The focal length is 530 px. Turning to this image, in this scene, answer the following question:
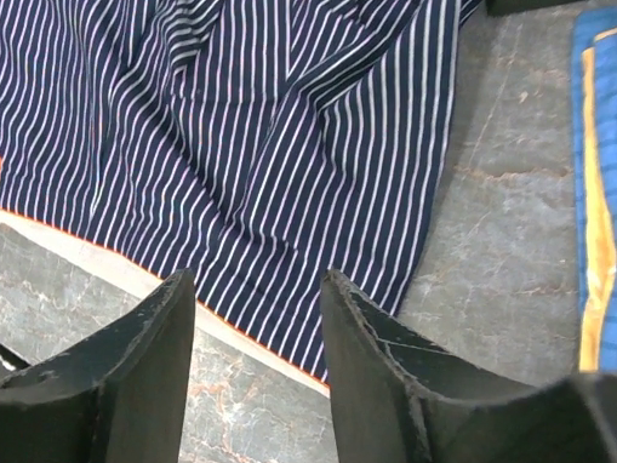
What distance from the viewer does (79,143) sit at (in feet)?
0.992

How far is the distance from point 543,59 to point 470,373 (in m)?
0.245

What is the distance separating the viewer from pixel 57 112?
0.309 meters

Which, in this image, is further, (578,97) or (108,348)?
(578,97)

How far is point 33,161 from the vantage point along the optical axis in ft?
1.001

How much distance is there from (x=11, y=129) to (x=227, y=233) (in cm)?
15.9

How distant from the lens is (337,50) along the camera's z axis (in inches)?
10.93

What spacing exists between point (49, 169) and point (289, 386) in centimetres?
19.0

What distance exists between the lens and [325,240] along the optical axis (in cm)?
27.2

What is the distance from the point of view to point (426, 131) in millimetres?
265

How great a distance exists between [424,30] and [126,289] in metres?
0.208

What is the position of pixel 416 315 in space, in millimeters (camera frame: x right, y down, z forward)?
(54, 42, 271)

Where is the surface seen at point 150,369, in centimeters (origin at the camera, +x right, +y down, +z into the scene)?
(-2.6, 2.3, 8.5)

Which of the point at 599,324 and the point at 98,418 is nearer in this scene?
the point at 98,418

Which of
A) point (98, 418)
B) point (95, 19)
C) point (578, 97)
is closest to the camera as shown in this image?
point (98, 418)

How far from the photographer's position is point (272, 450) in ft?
0.893

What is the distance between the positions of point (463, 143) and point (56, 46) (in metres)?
0.250

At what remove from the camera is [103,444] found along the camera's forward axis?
0.059 meters

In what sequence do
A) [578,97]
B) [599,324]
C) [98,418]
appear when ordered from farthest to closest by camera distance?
[578,97] → [599,324] → [98,418]

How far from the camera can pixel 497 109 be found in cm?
27.8

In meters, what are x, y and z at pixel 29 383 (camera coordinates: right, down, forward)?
(-0.037, 0.020, 0.067)

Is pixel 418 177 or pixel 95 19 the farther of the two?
pixel 95 19

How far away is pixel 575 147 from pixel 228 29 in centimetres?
19.3
